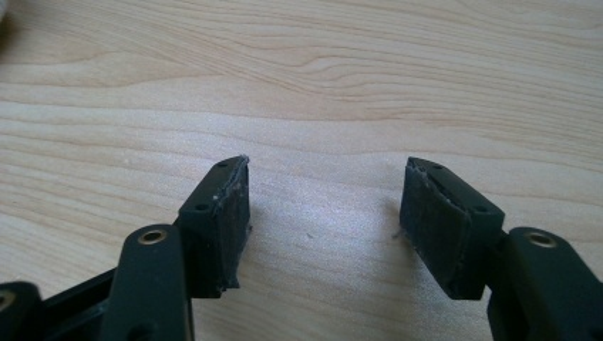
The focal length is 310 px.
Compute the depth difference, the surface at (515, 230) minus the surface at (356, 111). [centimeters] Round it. -6
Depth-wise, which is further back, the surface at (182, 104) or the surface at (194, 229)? surface at (182, 104)
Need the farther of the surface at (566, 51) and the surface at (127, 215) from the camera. surface at (566, 51)
